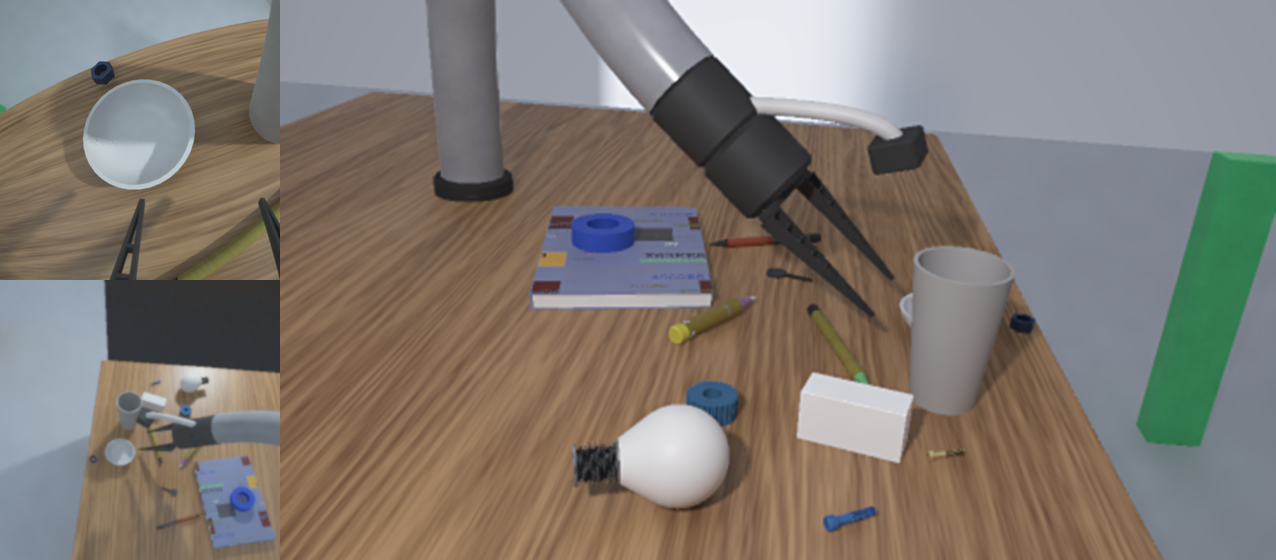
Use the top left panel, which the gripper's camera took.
How far to the left or right of where the gripper is pointing is the bowl?
(a) left: 42 millimetres
(b) right: 42 millimetres
Answer: (a) left: 42 millimetres
How far to the left or right of where the gripper is pointing is the nut?
(a) left: 86 millimetres
(b) right: 86 millimetres
Answer: (a) left: 86 millimetres
Compute the distance along the gripper's forward axis from the finger tips to the nut.
(a) 119 millimetres
(b) 80 millimetres
Answer: (a) 119 millimetres
